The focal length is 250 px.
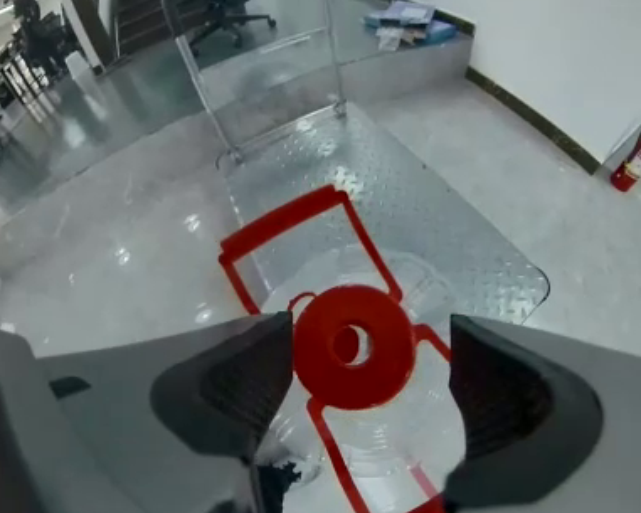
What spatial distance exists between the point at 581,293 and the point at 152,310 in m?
1.592

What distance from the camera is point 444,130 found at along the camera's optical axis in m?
1.049

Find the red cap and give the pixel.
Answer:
[350, 345]

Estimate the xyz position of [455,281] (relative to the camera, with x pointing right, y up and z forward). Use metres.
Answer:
(0.336, -0.077, 0.598)

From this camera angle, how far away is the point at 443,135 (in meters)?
1.037

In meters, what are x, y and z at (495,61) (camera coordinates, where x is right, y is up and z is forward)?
(0.991, 1.108, 0.956)

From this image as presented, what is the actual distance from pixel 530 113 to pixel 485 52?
48.1 centimetres

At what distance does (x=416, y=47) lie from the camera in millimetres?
976

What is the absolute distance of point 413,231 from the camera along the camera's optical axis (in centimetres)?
67.7

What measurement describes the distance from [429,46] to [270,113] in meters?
0.951

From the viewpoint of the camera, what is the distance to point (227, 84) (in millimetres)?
690

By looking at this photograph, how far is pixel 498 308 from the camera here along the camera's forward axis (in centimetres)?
54.9

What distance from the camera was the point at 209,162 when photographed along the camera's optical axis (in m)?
1.216

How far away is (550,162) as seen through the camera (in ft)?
2.849

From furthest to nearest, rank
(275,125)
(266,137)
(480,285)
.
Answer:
(275,125), (266,137), (480,285)

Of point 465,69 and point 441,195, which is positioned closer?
point 441,195

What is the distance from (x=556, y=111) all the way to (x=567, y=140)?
6.64 inches
